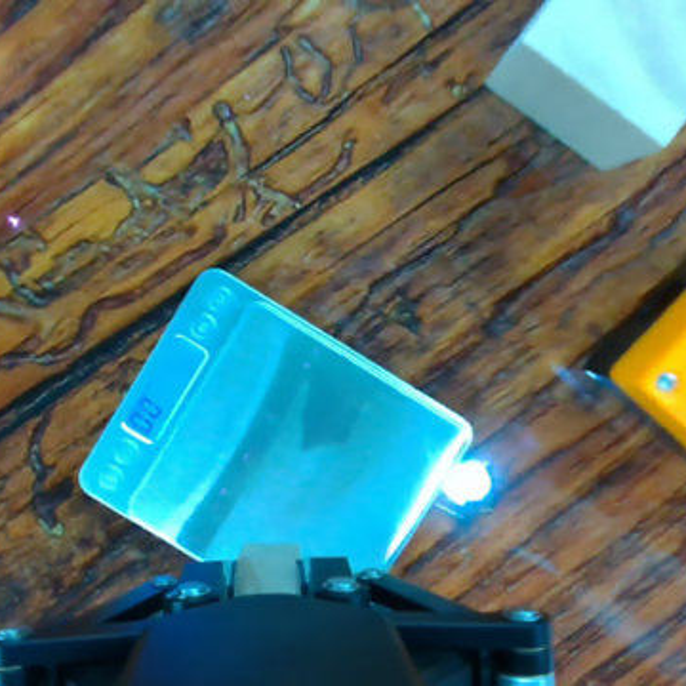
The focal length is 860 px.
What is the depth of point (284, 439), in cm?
33.7
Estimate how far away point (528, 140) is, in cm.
33.3
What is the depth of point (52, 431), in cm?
35.0
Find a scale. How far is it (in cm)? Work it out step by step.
Location: (271, 444)
Opposite edges: (141, 373), (408, 536)
Span in the image = √((408 - 141)² + (536 - 373)²) = 313 px
Actual span ≈ 12.3 cm
Distance = focal length · actual span / span in the image = 860 · 12.3 / 313 = 33.8 cm
